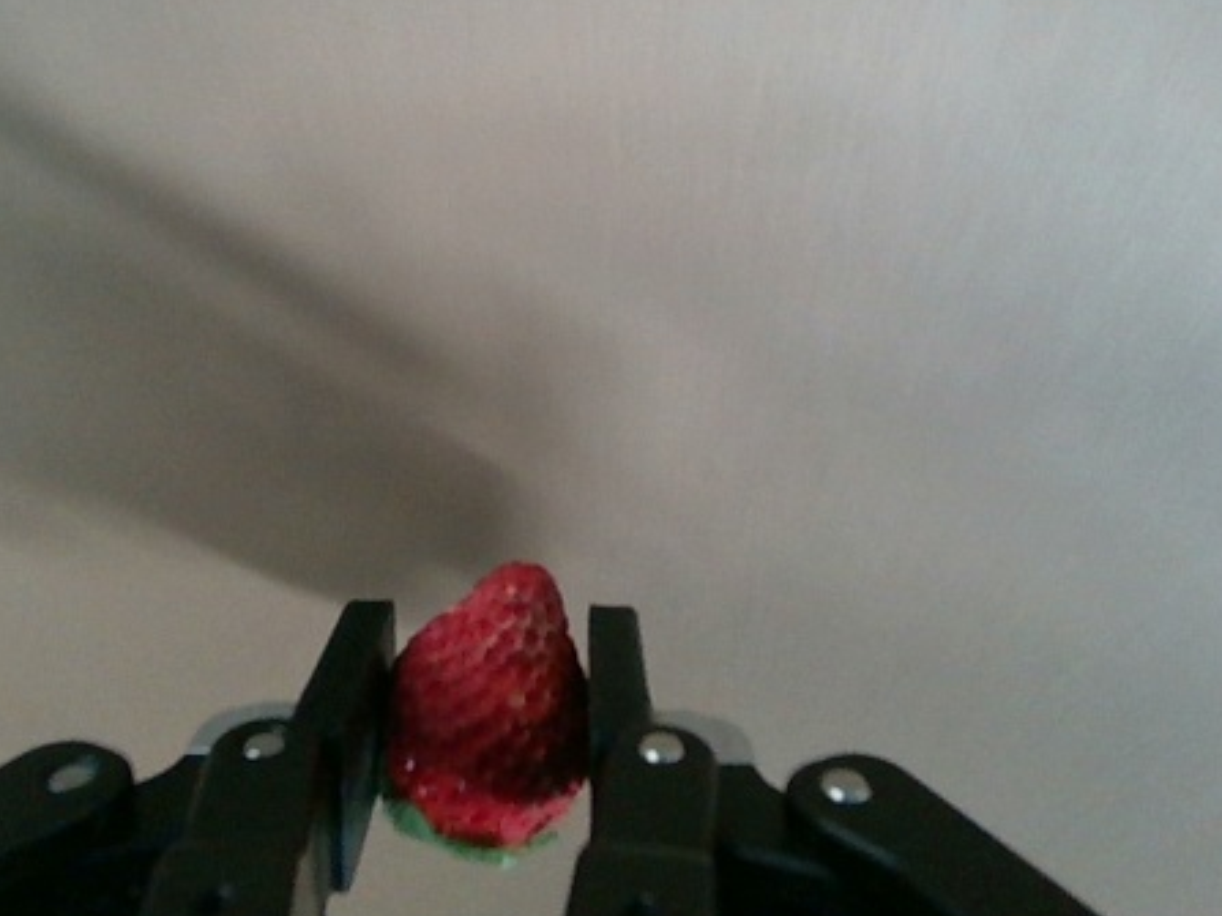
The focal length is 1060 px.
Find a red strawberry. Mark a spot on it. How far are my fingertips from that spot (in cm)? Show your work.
Where the fingertips would meet: at (488, 707), depth ≈ 16.4 cm
Red strawberry: at (487, 704), depth ≈ 13.4 cm
Forward = object depth - fingertip depth = 13.4 - 16.4 = -3.0 cm
Right of the fingertips ≈ 0.2 cm
Down from the fingertips ≈ -1.2 cm
Straight-line distance = √(forward² + right² + down²) = √((-3.0)² + 0.2² + (-1.2)²) = 3.2 cm
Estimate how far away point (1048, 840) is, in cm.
20.0
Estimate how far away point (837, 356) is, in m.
0.164
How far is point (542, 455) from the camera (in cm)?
16.9
